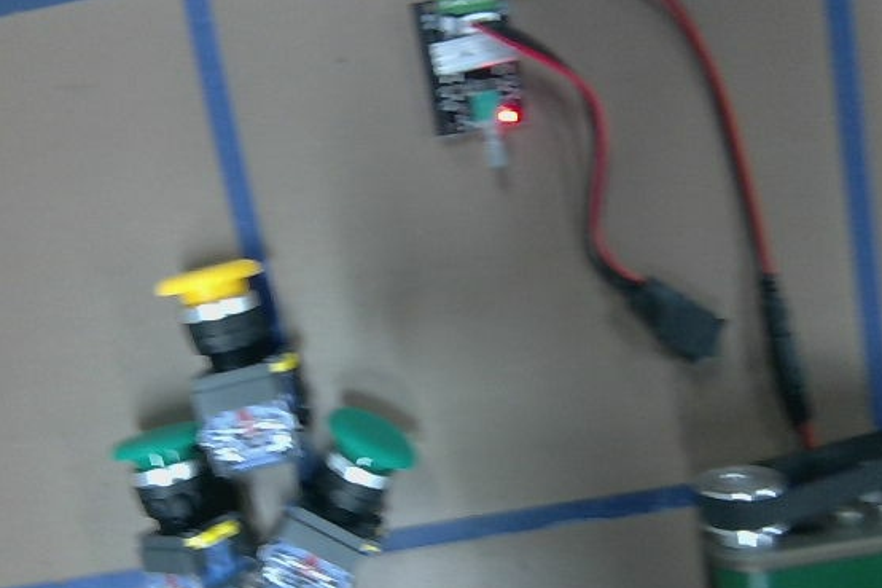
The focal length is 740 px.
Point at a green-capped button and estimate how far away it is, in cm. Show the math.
Pixel: (376, 446)
Edges: (330, 422), (413, 463)
Apparent span = √((413 - 330)² + (463 - 422)²) = 93 px
Physical span ≈ 3.6 cm
Distance from the camera = focal length · physical span / apparent span = 740 · 3.6 / 93 = 28.6 cm
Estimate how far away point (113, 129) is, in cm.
29.5
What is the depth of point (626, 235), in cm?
29.6
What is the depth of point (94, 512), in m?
0.32
